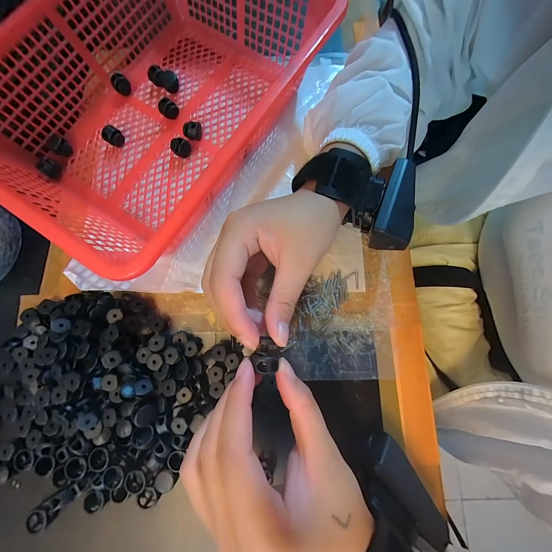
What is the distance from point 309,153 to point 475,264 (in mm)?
261

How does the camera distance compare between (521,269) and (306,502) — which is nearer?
(306,502)

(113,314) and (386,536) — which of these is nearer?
(386,536)

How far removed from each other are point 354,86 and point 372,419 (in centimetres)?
26.7

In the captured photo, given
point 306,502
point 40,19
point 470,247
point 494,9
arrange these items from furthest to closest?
point 470,247
point 40,19
point 494,9
point 306,502

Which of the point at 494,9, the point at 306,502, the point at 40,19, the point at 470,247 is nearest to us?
the point at 306,502

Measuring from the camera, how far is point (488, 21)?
17.6cm

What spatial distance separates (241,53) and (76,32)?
0.505ft

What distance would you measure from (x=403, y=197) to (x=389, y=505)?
0.220 m

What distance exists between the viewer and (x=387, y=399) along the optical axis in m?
0.210

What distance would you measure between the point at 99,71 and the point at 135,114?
4.8cm

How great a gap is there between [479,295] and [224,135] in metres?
0.361

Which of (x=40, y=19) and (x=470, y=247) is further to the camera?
(x=470, y=247)

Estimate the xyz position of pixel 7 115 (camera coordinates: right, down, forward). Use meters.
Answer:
(-0.240, -0.143, 0.215)

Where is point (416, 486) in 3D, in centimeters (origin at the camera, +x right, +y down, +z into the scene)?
(10.3, 15.4, 17.7)

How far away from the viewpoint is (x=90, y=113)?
0.256m

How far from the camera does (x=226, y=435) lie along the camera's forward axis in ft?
0.384

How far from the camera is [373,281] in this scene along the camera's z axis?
0.753 ft

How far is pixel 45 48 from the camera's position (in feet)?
0.699

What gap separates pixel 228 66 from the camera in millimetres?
266

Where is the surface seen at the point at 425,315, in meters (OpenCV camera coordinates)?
(0.200, 0.053, 0.322)

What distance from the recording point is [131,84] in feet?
0.864

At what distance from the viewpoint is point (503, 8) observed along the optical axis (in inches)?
6.62
